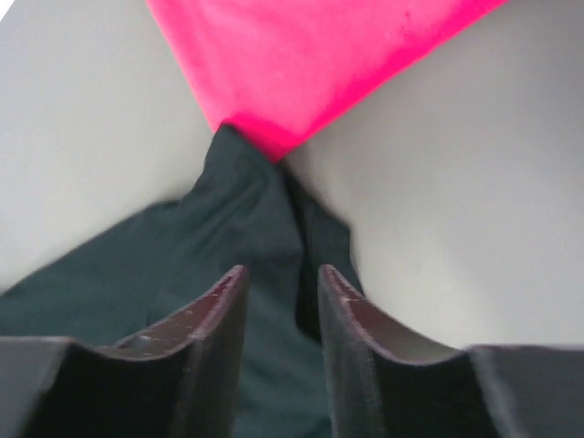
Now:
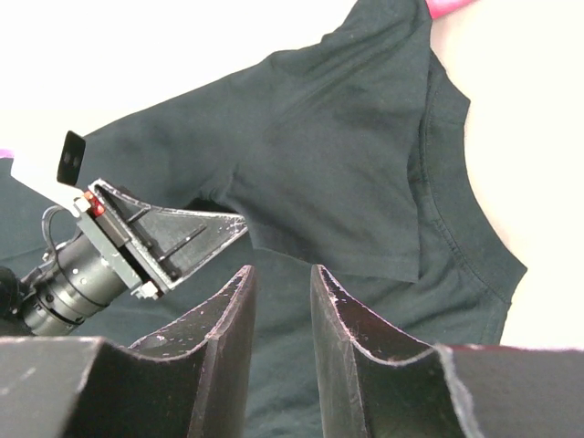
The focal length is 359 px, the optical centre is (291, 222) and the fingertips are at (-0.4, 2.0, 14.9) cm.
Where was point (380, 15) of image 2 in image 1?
[227, 176]
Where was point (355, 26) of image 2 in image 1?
[209, 185]
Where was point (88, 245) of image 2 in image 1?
out of view
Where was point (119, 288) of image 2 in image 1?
out of view
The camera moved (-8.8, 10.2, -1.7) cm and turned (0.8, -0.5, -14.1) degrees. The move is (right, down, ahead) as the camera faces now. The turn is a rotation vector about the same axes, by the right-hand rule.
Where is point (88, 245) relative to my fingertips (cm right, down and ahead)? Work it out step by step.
Match in image 1: out of view, so can't triangulate
Estimated depth ≈ 26.9 cm
Right of the camera ≈ -15.5 cm
Down from the camera ≈ 1.7 cm
From the fingertips = (right, down, depth) - fingertips = (-15.5, 1.7, 26.9) - (-0.4, 2.0, 14.9) = (-15.1, -0.3, 12.0) cm
Between the fingers? no
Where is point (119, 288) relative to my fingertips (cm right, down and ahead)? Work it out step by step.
Match in image 1: out of view, so can't triangulate
Estimated depth ≈ 28.1 cm
Right of the camera ≈ -13.7 cm
Down from the camera ≈ 5.3 cm
From the fingertips = (right, down, depth) - fingertips = (-13.7, 5.3, 28.1) - (-0.4, 2.0, 14.9) = (-13.3, 3.3, 13.2) cm
Between the fingers? no
